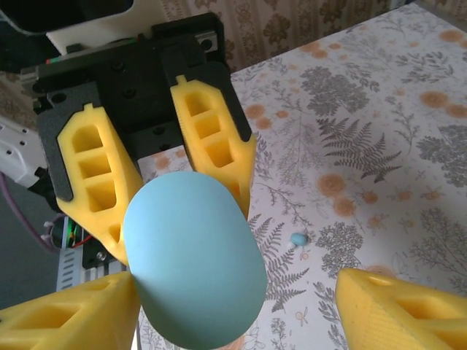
<question>Which gripper-frame move puts the fingers right at the case seen at (193, 263)?</question>
<answer>left by 14 millimeters; up by 11 millimeters; back by 2 millimeters</answer>
<question>what sideways move puts the gripper in line with the teal earbud seen at (298, 238)?
Options: left by 85 millimeters | right by 85 millimeters</question>
<answer>right by 85 millimeters</answer>
<question>Along the approach vector, what's the offset from the TCP to the teal earbud seen at (298, 238)?
Options: 462 millimeters | 894 millimeters | 1731 millimeters | 239 millimeters</question>
<answer>239 millimeters</answer>
